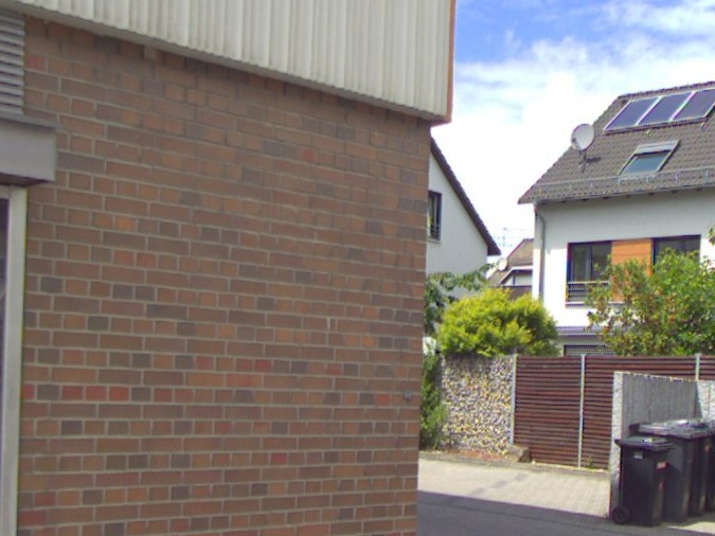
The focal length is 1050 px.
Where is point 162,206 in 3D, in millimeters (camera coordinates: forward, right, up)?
(5450, -1001, 299)

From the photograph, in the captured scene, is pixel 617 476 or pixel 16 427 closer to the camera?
pixel 16 427

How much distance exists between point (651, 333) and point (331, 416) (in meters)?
12.7

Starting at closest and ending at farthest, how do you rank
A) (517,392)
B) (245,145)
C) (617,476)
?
1. (245,145)
2. (617,476)
3. (517,392)

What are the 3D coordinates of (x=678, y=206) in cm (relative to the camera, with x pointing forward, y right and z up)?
(2867, 858, 156)

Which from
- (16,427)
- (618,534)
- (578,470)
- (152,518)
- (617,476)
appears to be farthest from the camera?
(578,470)

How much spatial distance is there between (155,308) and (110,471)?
83cm

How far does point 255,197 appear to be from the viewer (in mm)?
5829

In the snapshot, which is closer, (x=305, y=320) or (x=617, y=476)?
(x=305, y=320)

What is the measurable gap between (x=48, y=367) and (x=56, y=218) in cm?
69

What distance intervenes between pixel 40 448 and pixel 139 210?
125 centimetres

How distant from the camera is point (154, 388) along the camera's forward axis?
5.34 meters

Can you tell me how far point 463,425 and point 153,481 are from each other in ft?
48.2

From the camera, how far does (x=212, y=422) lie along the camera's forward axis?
18.3 feet

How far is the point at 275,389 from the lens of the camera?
19.1 ft

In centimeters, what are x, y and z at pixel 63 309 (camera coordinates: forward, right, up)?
(508, -143, -20)

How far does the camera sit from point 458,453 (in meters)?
19.0

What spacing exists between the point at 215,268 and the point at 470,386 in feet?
47.1

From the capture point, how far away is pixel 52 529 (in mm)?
4958

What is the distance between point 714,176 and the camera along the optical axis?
27.6 meters

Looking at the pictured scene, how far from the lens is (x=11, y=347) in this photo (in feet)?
16.0

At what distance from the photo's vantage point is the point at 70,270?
509 centimetres

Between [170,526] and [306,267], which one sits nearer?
[170,526]
